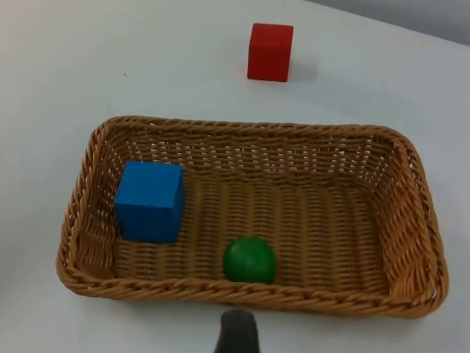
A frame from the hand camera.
11cm of clearance, enough for the red cube at pixel <271, 50>?
yes
The blue cube at pixel <150, 202> — depth, in centimeters?
42.7cm
distance from camera to the red cube at pixel <271, 50>, in centimeters?
61.2cm
